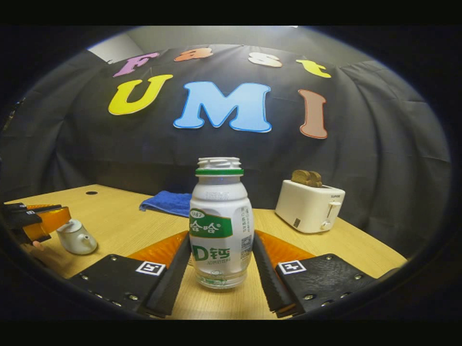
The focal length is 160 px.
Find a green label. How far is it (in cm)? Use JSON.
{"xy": [220, 226], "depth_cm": 11.5}
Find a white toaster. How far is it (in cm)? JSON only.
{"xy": [310, 206], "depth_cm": 34.0}
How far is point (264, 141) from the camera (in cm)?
52.3
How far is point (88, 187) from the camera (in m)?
0.584
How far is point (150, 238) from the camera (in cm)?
29.9
